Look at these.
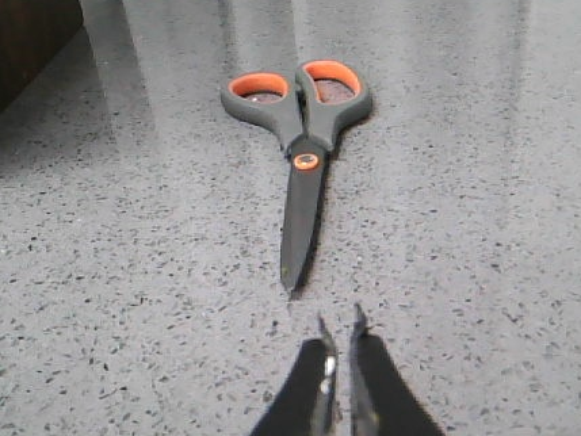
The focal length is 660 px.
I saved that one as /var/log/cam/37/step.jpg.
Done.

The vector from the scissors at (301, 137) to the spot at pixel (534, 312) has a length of 140 mm.
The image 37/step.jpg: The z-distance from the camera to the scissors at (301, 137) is 306 mm.
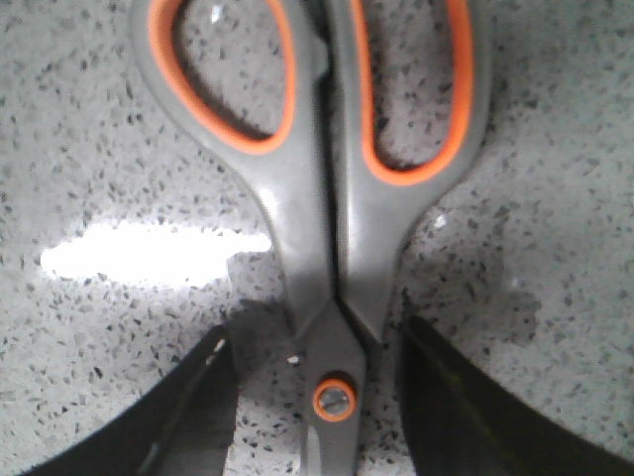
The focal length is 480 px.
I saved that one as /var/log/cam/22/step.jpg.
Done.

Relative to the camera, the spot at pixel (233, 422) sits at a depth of 109 mm.
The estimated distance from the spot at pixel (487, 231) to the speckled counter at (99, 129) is 99 mm.
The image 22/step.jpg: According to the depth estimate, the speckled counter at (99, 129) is 120 mm from the camera.
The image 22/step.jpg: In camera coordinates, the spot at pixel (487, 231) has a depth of 121 mm.
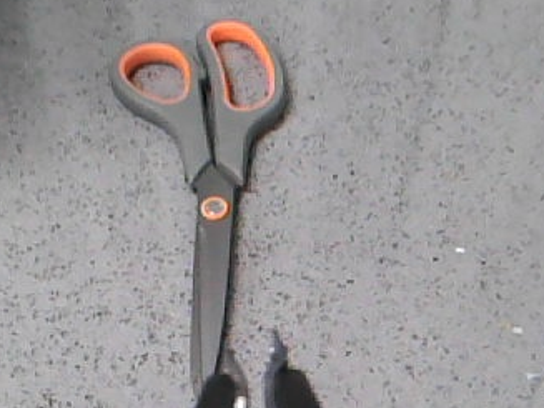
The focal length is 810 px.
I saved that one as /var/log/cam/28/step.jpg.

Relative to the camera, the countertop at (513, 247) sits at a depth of 319 mm.
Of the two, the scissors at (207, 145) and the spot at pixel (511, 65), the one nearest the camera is the scissors at (207, 145).
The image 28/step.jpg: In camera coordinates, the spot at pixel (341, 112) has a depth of 367 mm.
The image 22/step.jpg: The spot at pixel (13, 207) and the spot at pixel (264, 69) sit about 72 mm from each other.
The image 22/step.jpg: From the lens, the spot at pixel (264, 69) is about 116 mm away.
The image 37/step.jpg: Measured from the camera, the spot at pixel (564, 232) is 241 mm away.
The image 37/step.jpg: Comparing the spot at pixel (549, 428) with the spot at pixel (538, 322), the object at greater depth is the spot at pixel (538, 322).
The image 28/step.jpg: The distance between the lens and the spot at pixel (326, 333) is 292 mm.
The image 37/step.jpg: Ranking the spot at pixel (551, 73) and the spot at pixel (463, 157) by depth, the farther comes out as the spot at pixel (551, 73).
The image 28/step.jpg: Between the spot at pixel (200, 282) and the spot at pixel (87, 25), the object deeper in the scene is the spot at pixel (87, 25).
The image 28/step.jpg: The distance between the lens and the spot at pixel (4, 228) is 319 mm.
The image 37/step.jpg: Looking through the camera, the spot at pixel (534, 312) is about 208 mm away.
